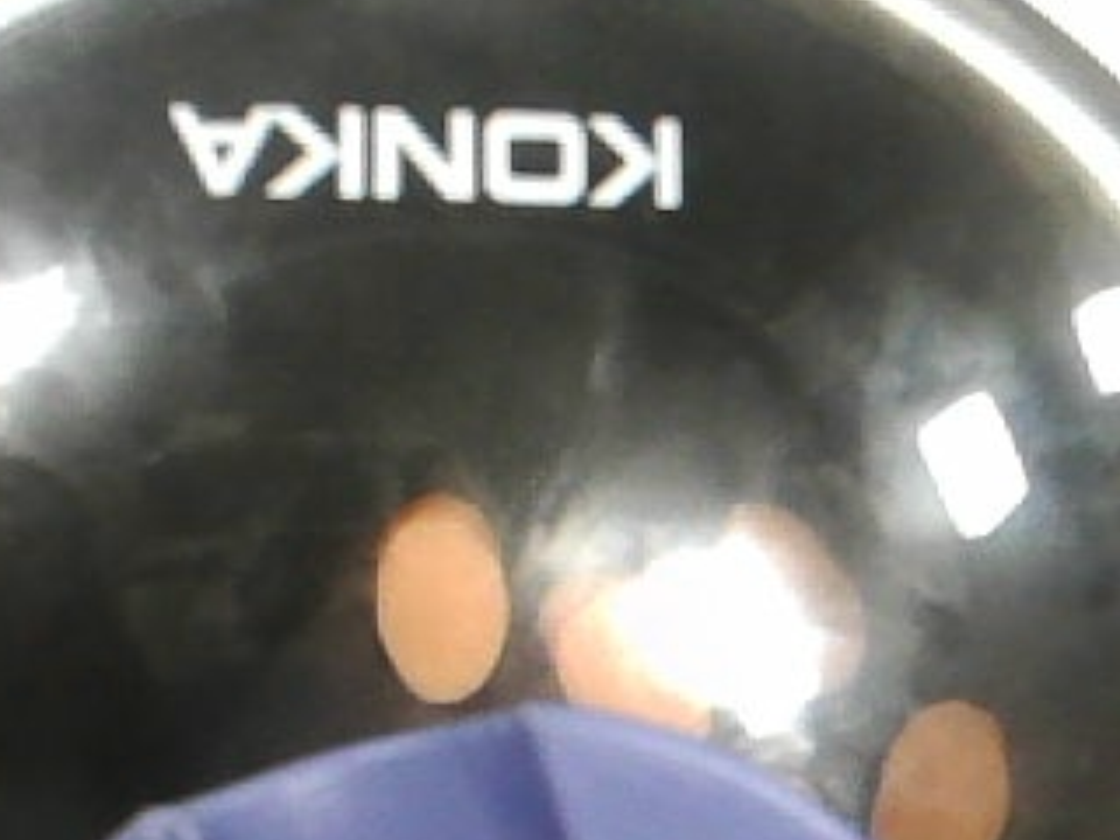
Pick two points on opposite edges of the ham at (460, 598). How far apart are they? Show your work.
Actual size ≈ 1.6 cm
Edge pixels: (372, 598), (509, 598)
Size in the image = 509 - 372 = 137 px
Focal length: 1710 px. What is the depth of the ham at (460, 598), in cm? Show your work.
Depth = focal length * actual size / size in the image = 1710 * 1.6 / 137 = 20.0 cm
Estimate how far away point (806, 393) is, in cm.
17.6
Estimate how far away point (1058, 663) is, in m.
0.170
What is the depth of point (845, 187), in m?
0.158
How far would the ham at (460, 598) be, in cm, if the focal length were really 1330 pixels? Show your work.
Depth = focal length * actual size / size in the image = 1330 * 1.6 / 137 = 15.5 cm
